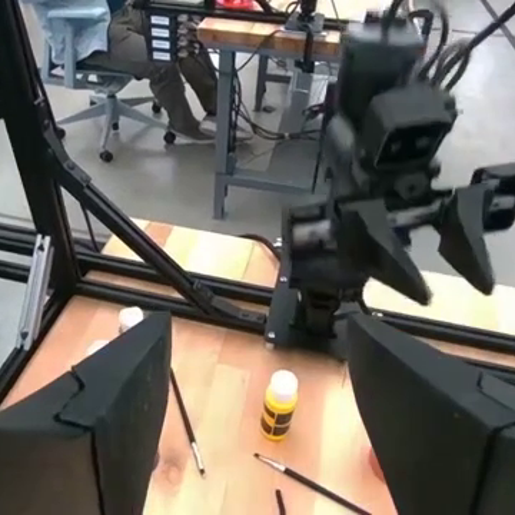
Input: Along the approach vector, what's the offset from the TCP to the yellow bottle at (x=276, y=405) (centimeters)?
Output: 30.0
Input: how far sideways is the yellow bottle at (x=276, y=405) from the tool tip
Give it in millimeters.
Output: right by 47
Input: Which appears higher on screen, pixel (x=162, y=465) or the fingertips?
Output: the fingertips
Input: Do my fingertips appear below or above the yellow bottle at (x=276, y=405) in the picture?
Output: above
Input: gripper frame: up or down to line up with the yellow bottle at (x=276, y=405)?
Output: down
